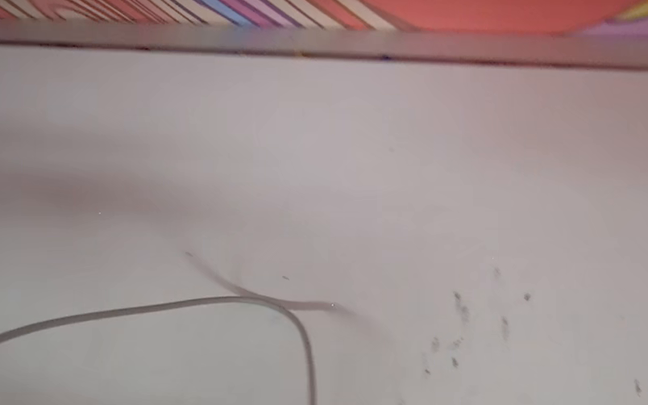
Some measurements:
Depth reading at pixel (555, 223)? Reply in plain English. 31.0 cm.
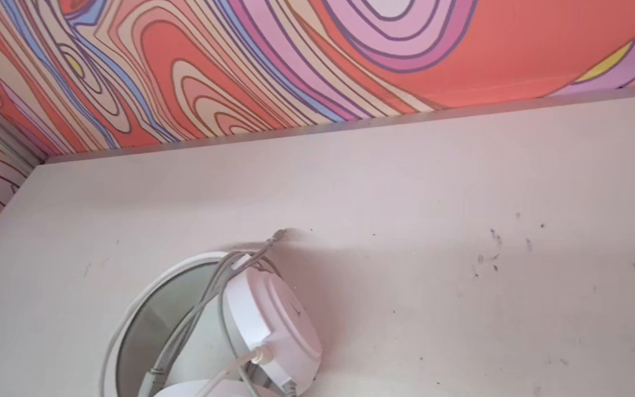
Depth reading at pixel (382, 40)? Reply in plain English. 47.3 cm.
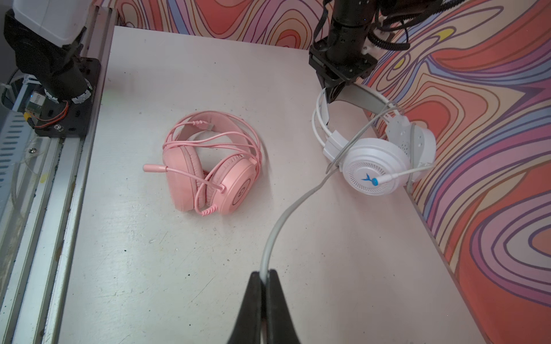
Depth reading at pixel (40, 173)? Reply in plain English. 31.7 cm.
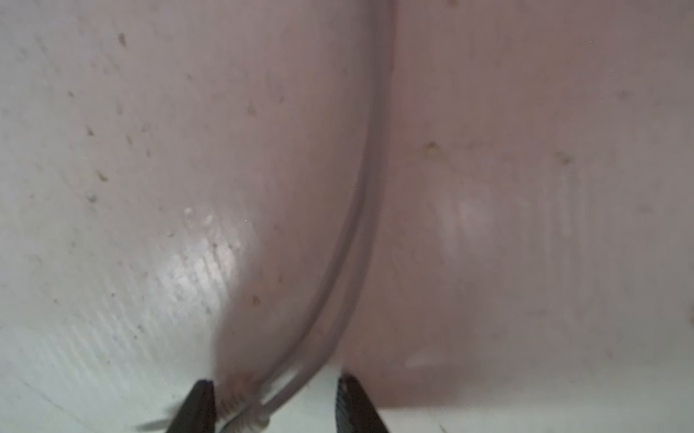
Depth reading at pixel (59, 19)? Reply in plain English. 6.2 cm.
